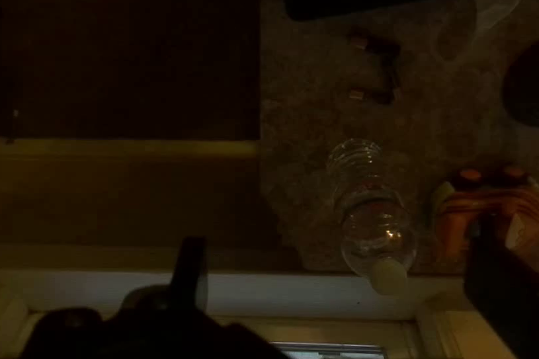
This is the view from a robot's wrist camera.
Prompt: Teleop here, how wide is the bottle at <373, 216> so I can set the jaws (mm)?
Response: 55 millimetres.

